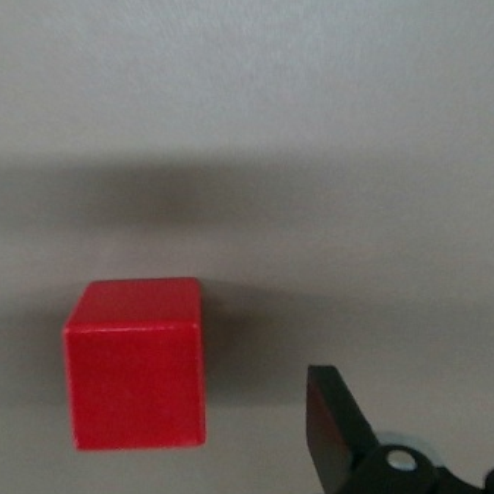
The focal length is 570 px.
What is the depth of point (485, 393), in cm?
24.4
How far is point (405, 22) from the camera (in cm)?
22.9
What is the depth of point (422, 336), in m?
0.24
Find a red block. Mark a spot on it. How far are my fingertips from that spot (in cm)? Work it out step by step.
Where the fingertips would meet: pixel (140, 379), depth ≈ 16.4 cm
Red block: pixel (134, 352), depth ≈ 19.7 cm
Forward = object depth − fingertip depth = 19.7 − 16.4 = 3.3 cm
Right of the fingertips ≈ -0.4 cm
Down from the fingertips ≈ 0.3 cm
Straight-line distance = √(forward² + right² + down²) = √(3.3² + (-0.4)² + 0.3²) = 3.3 cm
